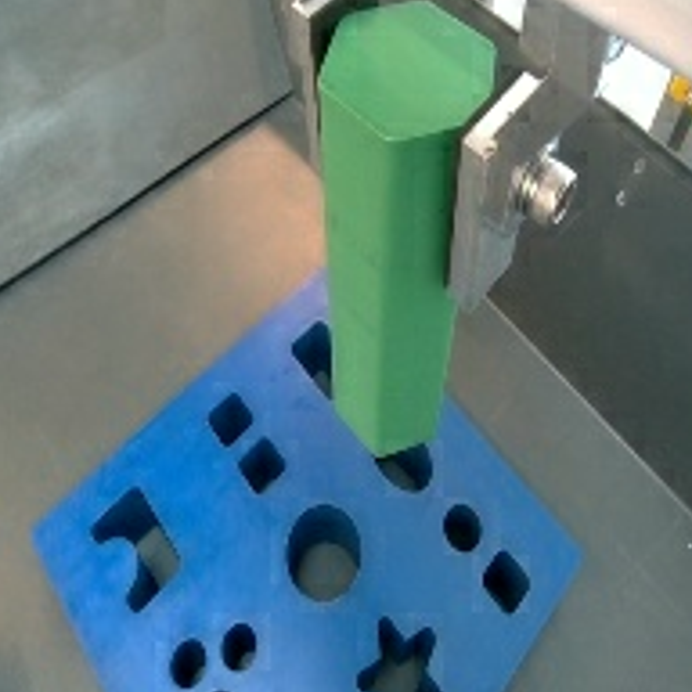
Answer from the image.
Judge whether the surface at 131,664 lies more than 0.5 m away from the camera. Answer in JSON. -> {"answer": false}
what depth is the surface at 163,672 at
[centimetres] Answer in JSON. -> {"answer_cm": 29.9}
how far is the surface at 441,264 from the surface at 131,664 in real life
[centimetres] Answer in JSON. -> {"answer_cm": 25.7}
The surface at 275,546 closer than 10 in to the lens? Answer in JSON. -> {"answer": false}
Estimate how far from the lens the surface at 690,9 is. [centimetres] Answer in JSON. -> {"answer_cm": 6.2}
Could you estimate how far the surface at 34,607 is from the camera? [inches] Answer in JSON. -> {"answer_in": 14.2}
